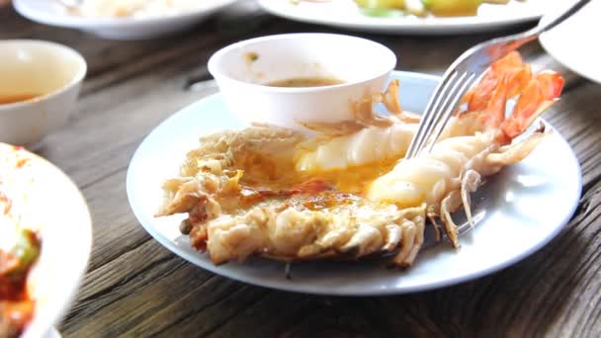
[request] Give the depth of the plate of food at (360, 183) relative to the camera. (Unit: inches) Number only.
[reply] 18.7
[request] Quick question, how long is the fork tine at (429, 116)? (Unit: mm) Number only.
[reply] 51
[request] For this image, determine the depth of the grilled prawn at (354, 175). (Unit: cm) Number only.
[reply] 48.2
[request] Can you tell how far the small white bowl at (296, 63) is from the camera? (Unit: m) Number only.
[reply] 0.558
